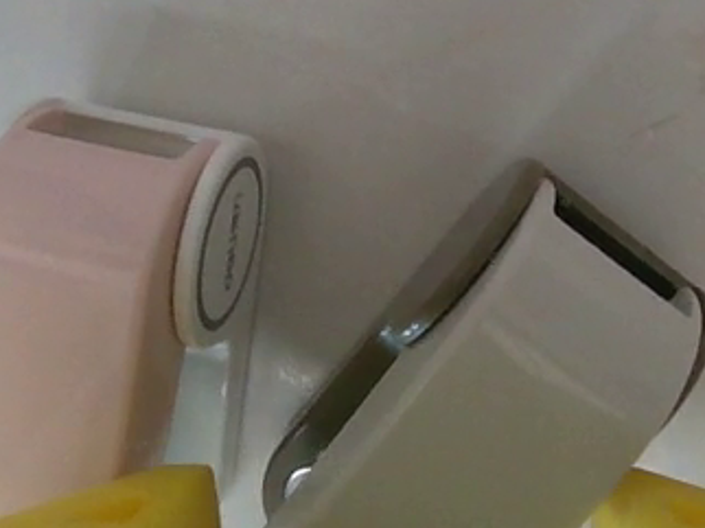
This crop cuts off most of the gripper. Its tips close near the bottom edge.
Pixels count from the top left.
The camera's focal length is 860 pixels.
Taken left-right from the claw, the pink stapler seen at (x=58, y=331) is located 3.5 cm to the left.
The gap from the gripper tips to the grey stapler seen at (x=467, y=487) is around 1.5 cm.
